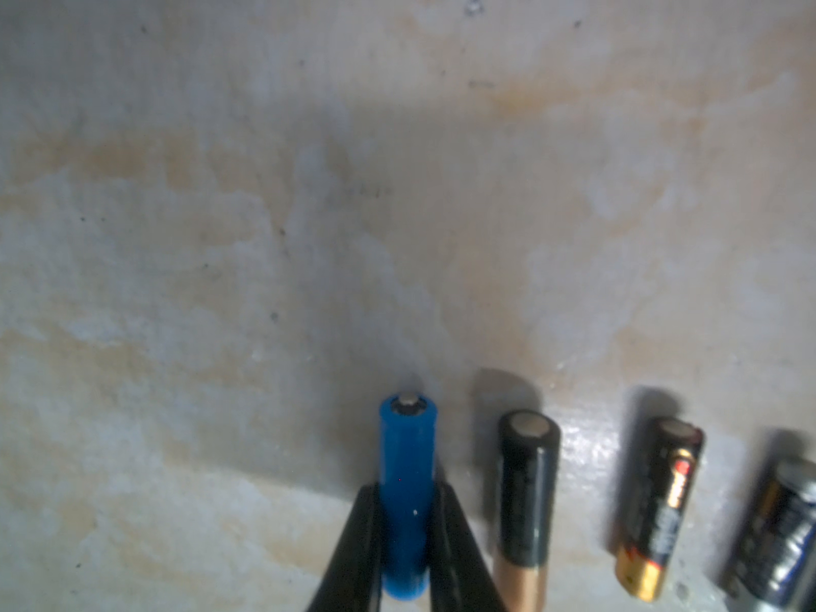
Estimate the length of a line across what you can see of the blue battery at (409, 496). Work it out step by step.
Real size ≈ 1.3 cm
Edge pixels: (380, 496), (432, 496)
Size in the image = 432 - 380 = 52 px
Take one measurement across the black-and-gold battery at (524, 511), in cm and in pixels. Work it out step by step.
Real size ≈ 1.2 cm
Edge pixels: (497, 510), (552, 512)
Size in the image = sqrt((552 - 497)^2 + (512 - 510)^2) = 55 px
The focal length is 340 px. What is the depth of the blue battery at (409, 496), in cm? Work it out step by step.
Depth = focal length * real size / size in the image = 340 * 1.3 / 52 = 8.5 cm
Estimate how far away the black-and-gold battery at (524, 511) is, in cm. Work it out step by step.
Depth = focal length * real size / size in the image = 340 * 1.2 / 55 = 7.4 cm
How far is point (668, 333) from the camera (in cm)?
7.6
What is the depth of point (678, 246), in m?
0.071
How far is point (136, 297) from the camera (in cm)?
9.1
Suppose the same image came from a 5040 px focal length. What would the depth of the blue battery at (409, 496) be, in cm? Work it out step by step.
Depth = focal length * real size / size in the image = 5040 * 1.3 / 52 = 126.0 cm
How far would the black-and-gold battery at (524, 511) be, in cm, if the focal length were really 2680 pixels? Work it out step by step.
Depth = focal length * real size / size in the image = 2680 * 1.2 / 55 = 58.5 cm
